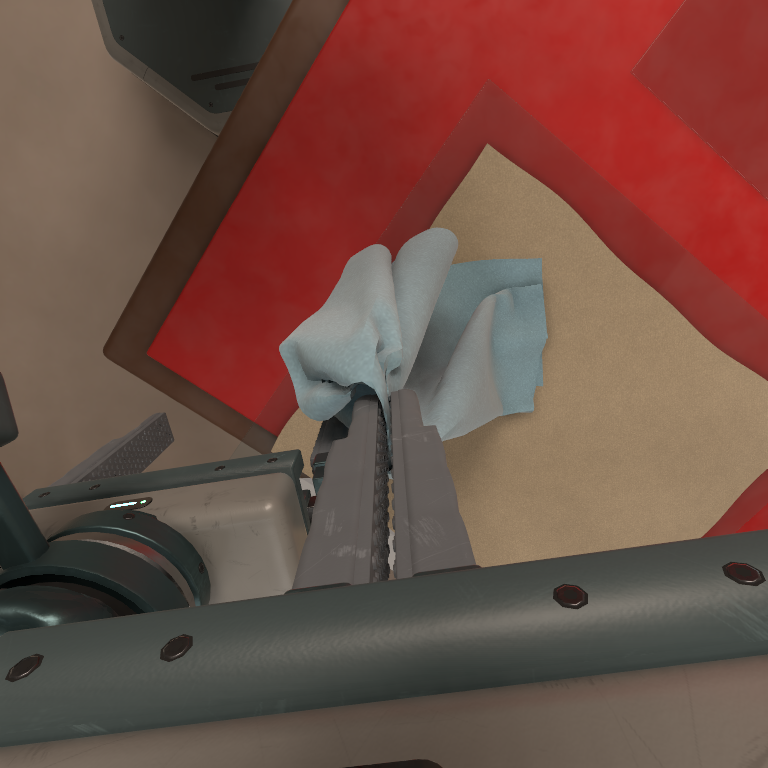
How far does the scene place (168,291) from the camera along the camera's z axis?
53.4cm

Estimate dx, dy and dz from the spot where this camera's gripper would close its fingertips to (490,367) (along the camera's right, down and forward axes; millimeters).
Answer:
(113, -33, 295)

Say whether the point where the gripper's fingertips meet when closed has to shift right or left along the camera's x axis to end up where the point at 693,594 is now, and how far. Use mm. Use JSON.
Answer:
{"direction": "right", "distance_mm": 40}

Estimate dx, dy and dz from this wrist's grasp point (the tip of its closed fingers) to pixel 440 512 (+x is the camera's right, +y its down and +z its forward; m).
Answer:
(0.011, 0.016, -0.098)

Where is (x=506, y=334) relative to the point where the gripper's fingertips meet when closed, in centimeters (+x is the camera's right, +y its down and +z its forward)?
(13.4, -7.0, 30.7)

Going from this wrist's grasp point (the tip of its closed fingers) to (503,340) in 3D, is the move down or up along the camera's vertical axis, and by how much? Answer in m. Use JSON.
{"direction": "up", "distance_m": 0.063}

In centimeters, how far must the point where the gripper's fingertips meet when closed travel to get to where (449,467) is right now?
39.7

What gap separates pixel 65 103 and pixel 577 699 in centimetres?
149.8

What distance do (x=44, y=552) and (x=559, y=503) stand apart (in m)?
0.576

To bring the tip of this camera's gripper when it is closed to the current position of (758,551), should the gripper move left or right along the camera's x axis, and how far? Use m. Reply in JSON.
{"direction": "right", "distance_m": 0.053}

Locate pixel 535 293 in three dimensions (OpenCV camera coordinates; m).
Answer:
(0.167, -0.100, 0.510)

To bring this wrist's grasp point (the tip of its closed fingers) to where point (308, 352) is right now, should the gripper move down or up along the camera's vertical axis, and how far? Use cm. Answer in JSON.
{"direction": "up", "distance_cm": 3.0}

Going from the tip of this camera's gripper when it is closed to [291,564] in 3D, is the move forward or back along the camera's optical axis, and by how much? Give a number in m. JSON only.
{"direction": "back", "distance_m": 0.029}

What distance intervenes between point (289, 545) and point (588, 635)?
13.6 centimetres

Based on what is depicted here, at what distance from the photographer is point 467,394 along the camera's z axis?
0.289 meters

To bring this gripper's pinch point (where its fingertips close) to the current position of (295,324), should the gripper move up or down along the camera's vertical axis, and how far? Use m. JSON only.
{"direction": "up", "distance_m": 0.084}

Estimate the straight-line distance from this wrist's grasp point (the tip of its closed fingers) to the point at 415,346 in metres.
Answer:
0.052

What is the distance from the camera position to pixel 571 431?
1.871 ft

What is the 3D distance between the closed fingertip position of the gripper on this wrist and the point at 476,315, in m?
0.243

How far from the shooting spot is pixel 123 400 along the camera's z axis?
52.75 inches
